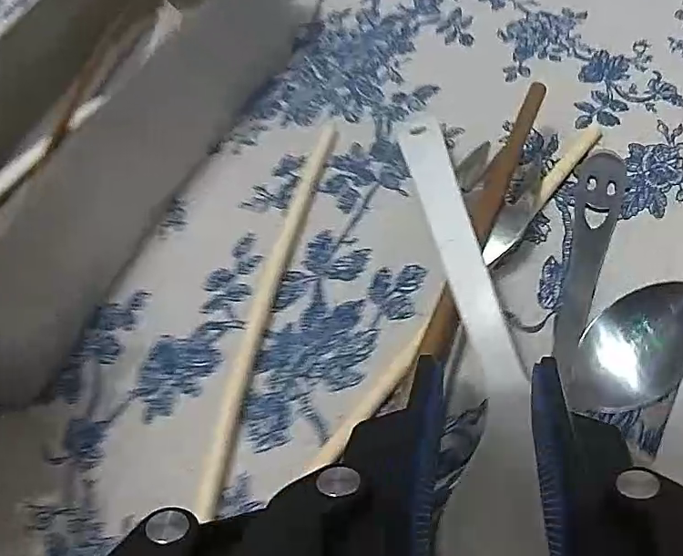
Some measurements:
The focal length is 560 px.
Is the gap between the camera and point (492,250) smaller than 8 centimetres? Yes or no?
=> no
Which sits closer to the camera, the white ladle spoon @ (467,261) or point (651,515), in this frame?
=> point (651,515)
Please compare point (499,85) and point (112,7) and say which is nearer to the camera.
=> point (499,85)
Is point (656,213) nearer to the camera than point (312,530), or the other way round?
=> point (312,530)
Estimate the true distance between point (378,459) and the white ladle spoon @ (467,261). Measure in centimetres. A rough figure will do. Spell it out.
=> eight centimetres
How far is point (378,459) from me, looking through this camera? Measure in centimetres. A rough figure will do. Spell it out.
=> nine centimetres
